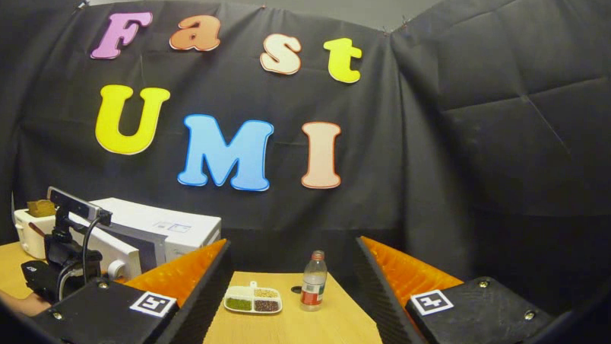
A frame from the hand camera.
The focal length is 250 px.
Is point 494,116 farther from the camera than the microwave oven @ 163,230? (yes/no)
Yes
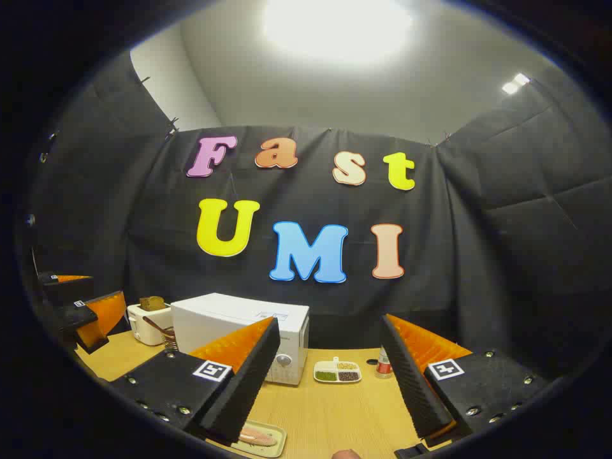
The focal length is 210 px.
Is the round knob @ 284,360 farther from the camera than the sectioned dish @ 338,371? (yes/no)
No
